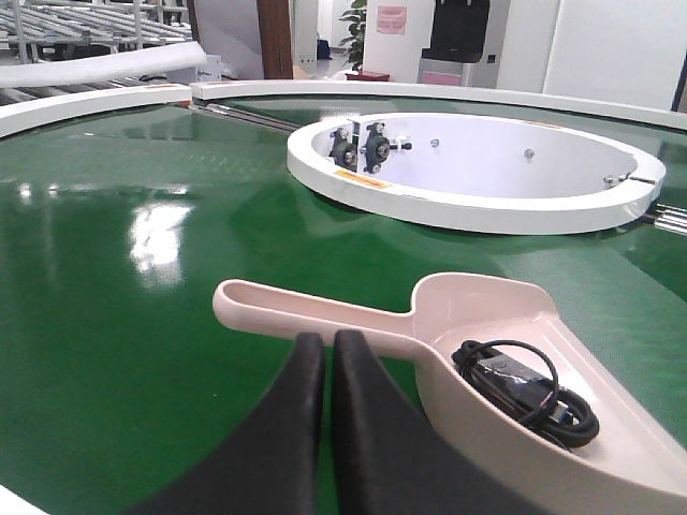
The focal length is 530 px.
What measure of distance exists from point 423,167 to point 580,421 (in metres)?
0.882

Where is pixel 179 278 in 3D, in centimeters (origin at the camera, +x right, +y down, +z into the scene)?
(-13.7, 4.1, 49.4)

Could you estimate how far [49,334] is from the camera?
0.404 m

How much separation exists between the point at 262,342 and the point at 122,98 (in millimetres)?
987

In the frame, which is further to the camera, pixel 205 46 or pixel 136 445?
pixel 205 46

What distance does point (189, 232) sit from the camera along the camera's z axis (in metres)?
0.595

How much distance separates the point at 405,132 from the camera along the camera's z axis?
1.135 meters

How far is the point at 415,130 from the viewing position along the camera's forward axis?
114.4 centimetres

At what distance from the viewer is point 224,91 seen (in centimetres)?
143.0

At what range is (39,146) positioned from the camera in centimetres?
89.3

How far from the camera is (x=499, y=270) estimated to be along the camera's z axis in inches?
21.43

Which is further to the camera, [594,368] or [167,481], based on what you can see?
[594,368]

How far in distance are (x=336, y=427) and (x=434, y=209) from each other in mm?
535

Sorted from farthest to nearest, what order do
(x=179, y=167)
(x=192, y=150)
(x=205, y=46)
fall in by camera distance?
(x=205, y=46), (x=192, y=150), (x=179, y=167)

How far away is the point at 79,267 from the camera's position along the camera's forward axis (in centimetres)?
50.4

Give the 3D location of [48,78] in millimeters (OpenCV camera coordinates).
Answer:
(-807, -451, 1551)

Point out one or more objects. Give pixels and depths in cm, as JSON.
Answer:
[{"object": "dustpan", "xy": [503, 323], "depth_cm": 44.7}]

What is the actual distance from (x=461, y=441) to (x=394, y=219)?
1.281 ft
